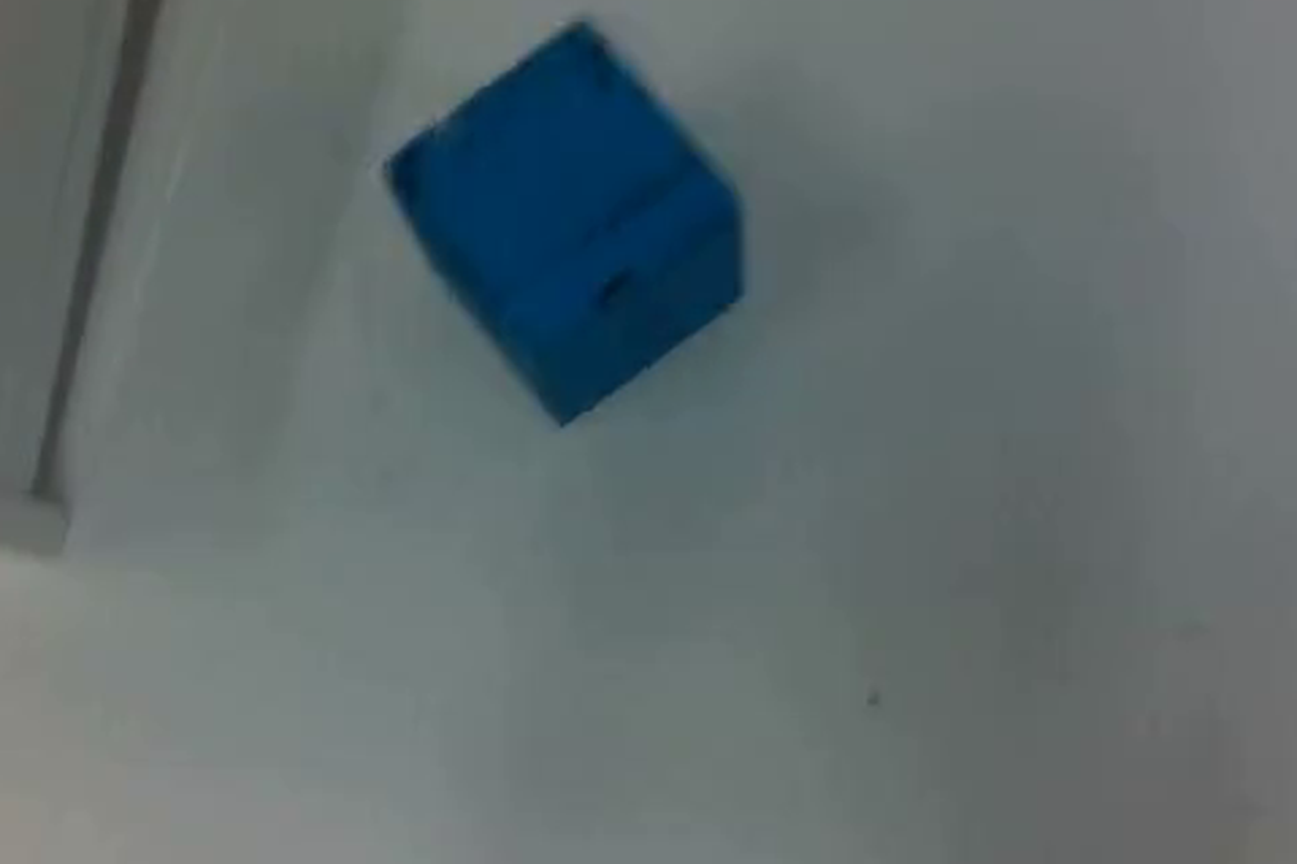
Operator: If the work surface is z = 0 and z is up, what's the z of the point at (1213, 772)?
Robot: 0 millimetres.
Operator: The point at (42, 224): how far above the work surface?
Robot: 35 millimetres.
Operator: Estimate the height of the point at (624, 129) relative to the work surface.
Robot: 48 millimetres.
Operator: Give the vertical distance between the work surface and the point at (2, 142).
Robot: 59 millimetres.
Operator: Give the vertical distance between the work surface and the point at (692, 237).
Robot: 44 millimetres.
